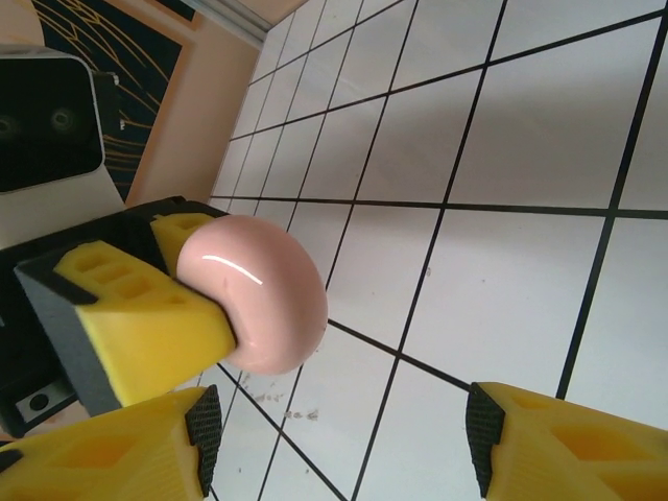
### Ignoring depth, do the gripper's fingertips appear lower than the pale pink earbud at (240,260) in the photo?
Yep.

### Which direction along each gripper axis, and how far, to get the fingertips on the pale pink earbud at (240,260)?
Left: 2.6 cm, up: 2.4 cm, forward: 2.5 cm.

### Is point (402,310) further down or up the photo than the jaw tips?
Up.

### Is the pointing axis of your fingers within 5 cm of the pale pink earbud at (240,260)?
Yep.

